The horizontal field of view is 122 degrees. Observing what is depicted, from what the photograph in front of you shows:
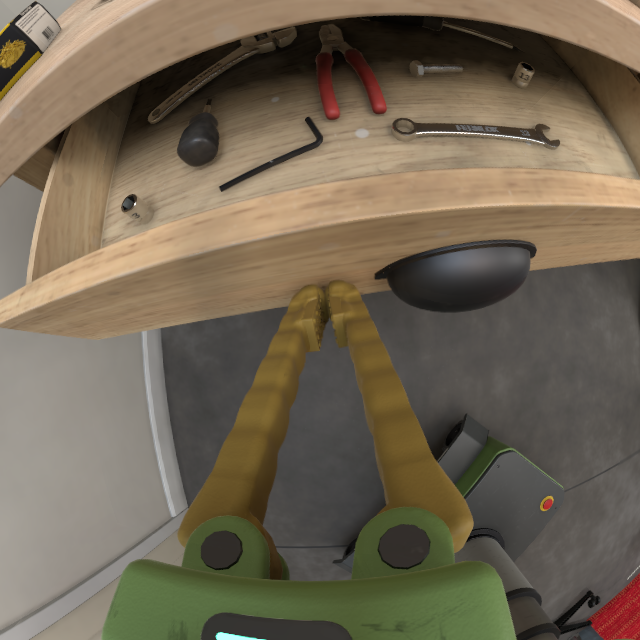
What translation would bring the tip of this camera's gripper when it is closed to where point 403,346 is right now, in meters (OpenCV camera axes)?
(0.250, 0.090, 0.715)

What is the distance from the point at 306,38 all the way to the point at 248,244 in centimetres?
33.8

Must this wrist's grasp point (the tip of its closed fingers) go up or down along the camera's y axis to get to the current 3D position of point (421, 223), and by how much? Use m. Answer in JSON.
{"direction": "up", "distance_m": 0.026}

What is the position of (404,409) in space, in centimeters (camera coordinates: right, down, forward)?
(2.3, 2.4, 7.7)

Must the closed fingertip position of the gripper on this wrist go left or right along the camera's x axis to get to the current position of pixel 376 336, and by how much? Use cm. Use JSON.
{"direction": "right", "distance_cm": 1.8}

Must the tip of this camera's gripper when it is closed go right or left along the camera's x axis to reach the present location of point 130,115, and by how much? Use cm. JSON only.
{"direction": "left", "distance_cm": 24.4}

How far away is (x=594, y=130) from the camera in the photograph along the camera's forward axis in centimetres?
18.6

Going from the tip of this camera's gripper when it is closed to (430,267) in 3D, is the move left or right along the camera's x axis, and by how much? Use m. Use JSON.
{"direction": "right", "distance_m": 0.049}

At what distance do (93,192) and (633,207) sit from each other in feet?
1.351

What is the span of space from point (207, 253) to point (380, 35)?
0.351m

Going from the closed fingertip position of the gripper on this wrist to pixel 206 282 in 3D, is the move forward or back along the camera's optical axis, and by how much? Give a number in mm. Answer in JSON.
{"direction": "back", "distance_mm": 38}

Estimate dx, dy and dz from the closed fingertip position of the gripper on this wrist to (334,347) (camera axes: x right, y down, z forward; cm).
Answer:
(4.0, 9.4, 74.2)

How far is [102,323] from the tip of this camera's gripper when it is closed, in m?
0.162

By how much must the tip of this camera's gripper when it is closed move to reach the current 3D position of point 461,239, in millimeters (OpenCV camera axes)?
(59, -27, -53)

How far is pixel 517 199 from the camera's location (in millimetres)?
88

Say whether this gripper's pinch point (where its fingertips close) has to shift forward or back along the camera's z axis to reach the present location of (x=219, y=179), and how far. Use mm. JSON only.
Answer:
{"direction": "forward", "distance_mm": 52}

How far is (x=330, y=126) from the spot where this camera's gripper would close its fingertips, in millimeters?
162

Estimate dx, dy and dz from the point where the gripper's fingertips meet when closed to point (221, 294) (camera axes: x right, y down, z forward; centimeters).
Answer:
(-5.9, -0.5, -1.3)

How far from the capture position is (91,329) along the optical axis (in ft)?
0.624

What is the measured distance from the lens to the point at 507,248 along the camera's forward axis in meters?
0.128
